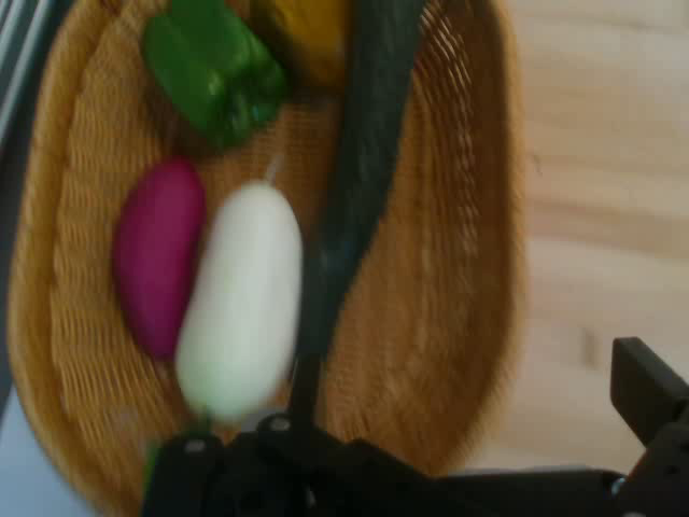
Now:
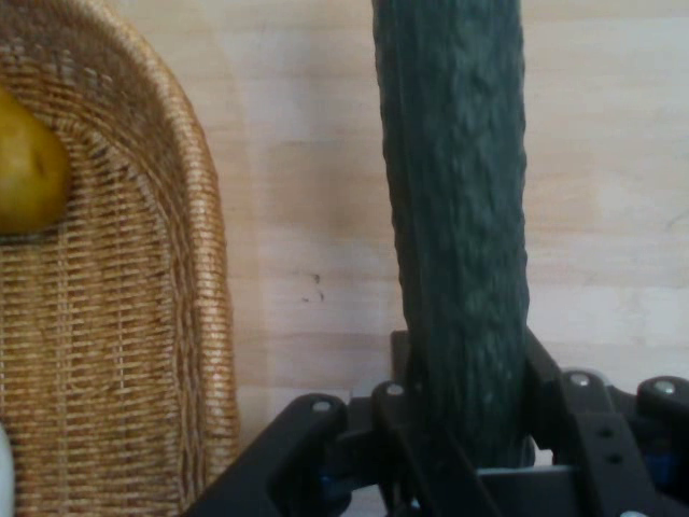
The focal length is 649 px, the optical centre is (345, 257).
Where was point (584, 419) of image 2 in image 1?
on the gripper
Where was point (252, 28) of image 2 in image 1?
out of view
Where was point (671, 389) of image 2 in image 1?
out of view
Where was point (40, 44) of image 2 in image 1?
out of view
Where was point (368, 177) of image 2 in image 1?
[586, 92]
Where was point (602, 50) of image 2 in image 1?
out of view
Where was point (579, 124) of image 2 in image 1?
out of view
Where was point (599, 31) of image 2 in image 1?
out of view
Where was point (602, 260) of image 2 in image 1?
out of view
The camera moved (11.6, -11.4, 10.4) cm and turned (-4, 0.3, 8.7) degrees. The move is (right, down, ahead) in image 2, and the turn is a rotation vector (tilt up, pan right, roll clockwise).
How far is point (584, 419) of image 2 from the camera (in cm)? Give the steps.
Match in image 1: it moves with the camera, so can't triangulate
Estimated depth ≈ 11.4 cm
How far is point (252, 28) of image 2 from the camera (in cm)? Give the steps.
Match in image 1: out of view, so can't triangulate
Estimated depth ≈ 31.1 cm
